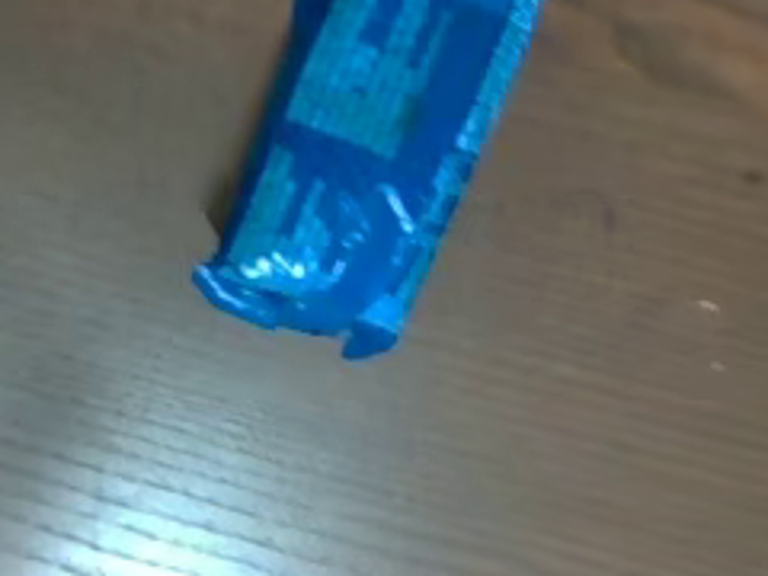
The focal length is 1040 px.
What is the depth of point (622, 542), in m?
0.308
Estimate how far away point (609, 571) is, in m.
0.310
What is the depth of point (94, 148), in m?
0.275
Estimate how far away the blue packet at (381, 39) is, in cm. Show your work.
Real size ≈ 5.6 cm
Edges: (294, 10), (509, 84)
Apparent size = √((509 - 294)² + (84 - 10)²) = 227 px
Distance = focal length × real size / apparent size = 1040 × 5.6 / 227 = 25.7 cm
